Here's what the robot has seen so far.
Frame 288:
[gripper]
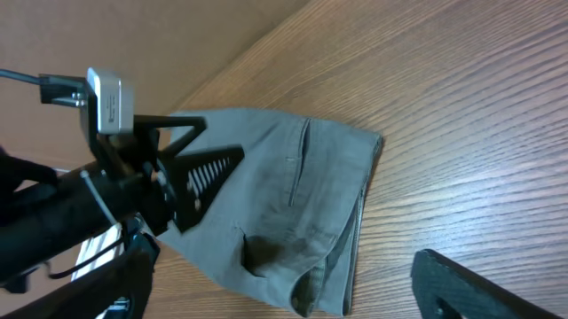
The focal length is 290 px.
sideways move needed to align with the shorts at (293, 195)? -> Close to 0.015 m right.
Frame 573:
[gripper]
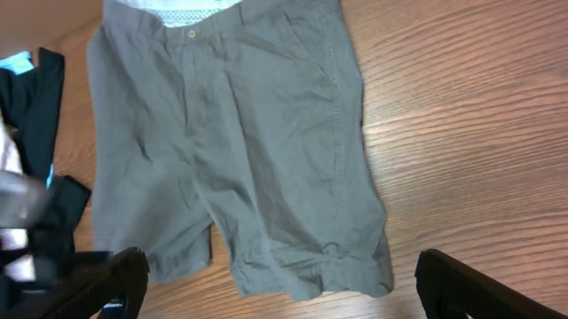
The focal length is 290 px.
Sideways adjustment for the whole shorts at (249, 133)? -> Looks like 0.055 m left.
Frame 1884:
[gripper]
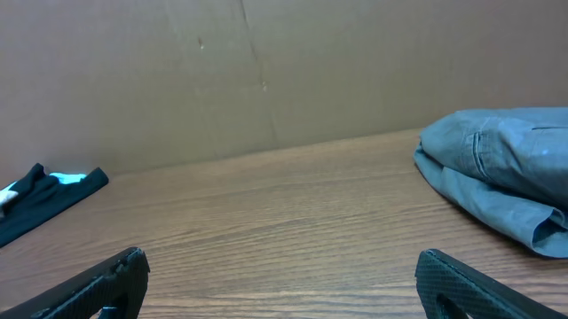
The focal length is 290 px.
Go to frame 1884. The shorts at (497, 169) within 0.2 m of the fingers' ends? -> no
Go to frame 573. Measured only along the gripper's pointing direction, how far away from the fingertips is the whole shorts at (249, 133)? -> 0.380 m ahead.
